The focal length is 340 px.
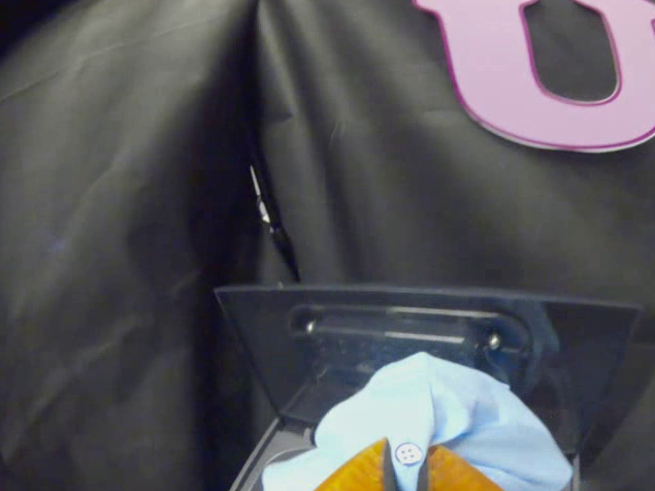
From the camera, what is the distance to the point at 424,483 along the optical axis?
7.9 cm

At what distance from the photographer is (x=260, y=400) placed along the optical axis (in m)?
0.432

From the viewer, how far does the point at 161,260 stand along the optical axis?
1.100 ft

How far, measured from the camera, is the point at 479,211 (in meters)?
0.410

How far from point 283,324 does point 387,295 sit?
0.108m

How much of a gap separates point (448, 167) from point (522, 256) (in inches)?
6.73

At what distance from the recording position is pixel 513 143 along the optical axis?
0.346 m

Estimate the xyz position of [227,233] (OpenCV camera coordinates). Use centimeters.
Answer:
(-13.2, -2.2, 43.4)

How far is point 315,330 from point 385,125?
0.309 metres

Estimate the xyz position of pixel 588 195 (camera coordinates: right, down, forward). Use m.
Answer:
(0.304, -0.088, 0.318)

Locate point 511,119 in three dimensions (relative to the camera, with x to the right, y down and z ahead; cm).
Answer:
(19.8, -18.3, 33.1)

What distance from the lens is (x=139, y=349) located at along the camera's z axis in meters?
0.309

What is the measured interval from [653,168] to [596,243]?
145mm

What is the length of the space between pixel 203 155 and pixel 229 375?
0.315 m

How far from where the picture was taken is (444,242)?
458mm

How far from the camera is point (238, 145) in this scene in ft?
1.424

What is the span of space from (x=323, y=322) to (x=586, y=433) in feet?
0.853

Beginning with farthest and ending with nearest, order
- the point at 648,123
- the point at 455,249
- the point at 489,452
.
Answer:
the point at 455,249 → the point at 648,123 → the point at 489,452

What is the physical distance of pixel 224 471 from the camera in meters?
0.341

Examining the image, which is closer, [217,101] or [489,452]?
[489,452]

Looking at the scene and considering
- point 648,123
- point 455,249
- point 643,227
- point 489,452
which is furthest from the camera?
point 455,249

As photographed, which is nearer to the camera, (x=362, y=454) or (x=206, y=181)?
(x=362, y=454)
